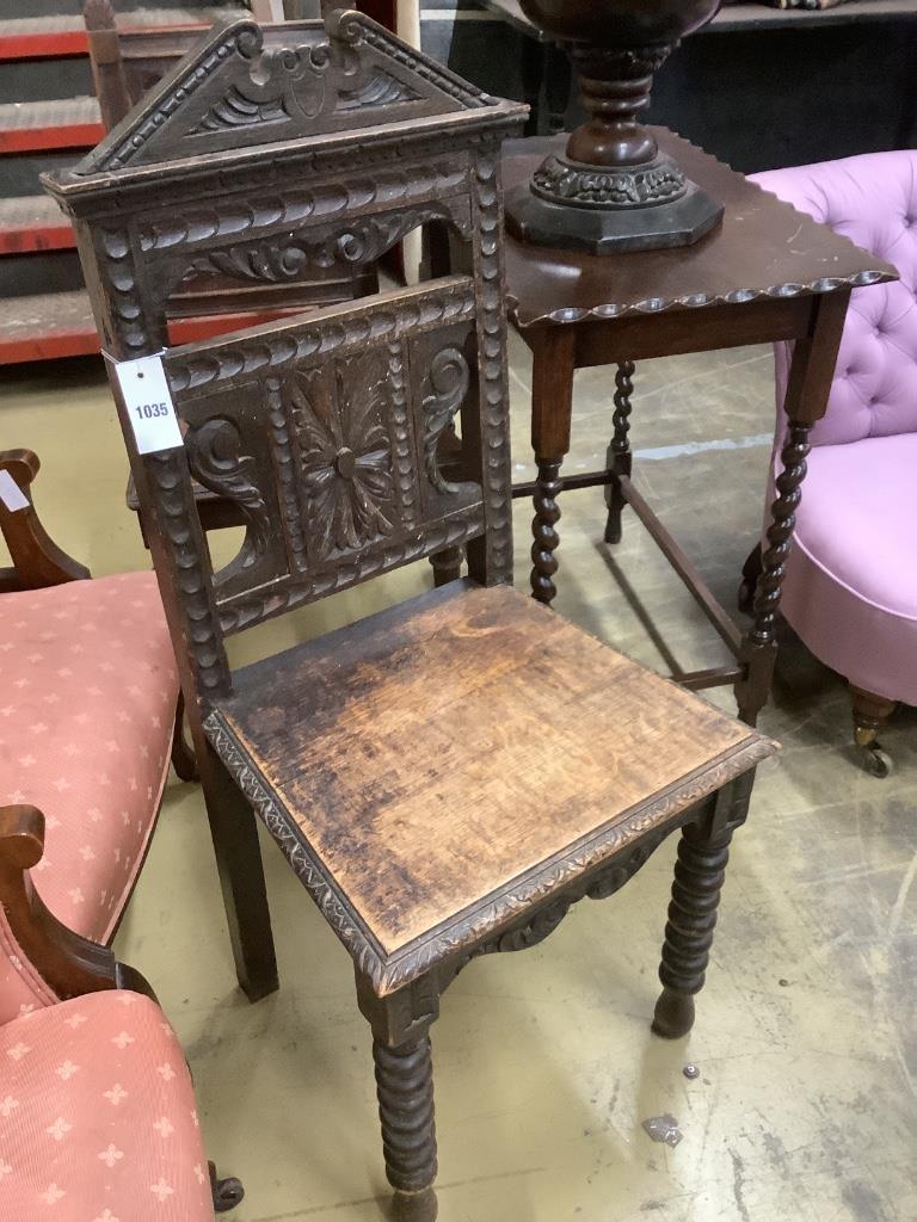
Width of the turned wooden chair foot at [871, 728] greater than 0.2 feet? Reply YES or NO. NO
Find the depth of the chair's triangular carved pediment at [282, 91]. A rough figure will do. Spell it out. four feet
Which object is bigger overall: the paper auction lot tag at [148, 403] or the wooden plank seat at [461, 767]? the wooden plank seat
